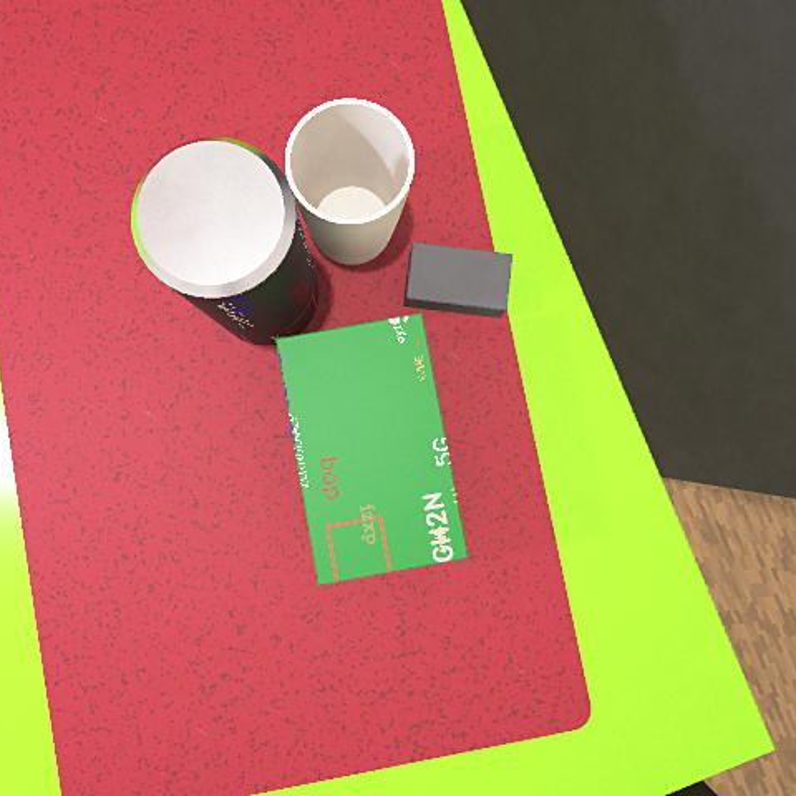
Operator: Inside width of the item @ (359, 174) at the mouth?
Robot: 2.3 inches
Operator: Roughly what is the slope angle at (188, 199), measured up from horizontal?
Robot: 0 deg
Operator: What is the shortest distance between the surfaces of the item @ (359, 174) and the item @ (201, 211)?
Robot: 0.2 inches
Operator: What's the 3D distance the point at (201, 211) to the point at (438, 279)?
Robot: 5.9 inches
